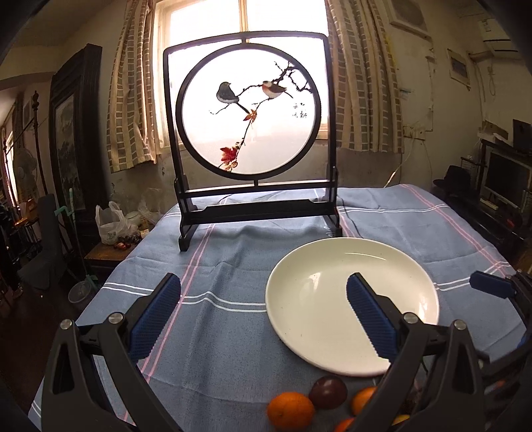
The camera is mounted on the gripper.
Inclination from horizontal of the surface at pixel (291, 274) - 37°
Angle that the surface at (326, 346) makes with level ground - 6°
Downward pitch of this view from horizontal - 27°
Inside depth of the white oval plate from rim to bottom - 30 mm
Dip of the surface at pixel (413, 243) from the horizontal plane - 0°
